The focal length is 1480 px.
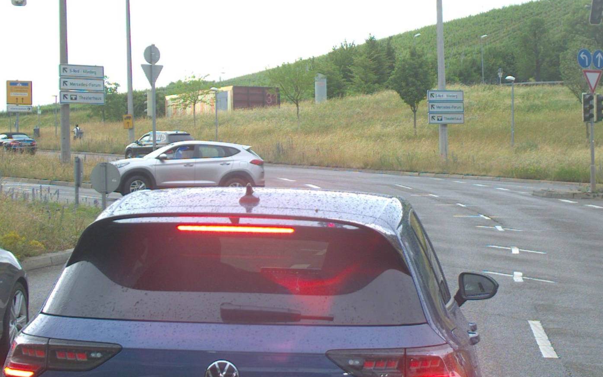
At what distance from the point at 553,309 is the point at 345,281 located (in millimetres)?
12017

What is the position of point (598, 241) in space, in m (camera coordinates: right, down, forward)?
(5.45, 0.97, 27.23)

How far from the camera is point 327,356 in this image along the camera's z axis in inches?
185

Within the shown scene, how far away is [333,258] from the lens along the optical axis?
196 inches

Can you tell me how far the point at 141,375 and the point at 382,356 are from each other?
769mm

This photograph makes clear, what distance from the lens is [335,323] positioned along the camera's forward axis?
16.0 ft

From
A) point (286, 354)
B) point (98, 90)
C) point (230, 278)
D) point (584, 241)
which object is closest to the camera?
point (286, 354)

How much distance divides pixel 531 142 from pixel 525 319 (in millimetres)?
59513

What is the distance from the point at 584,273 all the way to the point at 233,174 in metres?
19.8

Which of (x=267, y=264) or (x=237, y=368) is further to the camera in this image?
(x=267, y=264)

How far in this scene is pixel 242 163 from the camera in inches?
1585

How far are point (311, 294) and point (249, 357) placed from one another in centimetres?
28

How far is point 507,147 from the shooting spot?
7624 cm

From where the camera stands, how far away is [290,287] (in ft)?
16.2

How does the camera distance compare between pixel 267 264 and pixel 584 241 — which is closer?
pixel 267 264

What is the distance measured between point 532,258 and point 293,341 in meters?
19.3

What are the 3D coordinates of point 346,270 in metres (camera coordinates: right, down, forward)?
(0.15, 0.27, 4.98)

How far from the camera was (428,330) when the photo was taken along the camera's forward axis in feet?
15.9

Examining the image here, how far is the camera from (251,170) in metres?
40.3

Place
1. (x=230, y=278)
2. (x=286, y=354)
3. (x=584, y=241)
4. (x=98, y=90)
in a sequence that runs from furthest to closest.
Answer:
(x=98, y=90), (x=584, y=241), (x=230, y=278), (x=286, y=354)

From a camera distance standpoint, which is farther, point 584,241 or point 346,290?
point 584,241

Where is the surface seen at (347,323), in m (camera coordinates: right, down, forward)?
(0.15, 0.44, 4.80)

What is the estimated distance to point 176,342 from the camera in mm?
4709
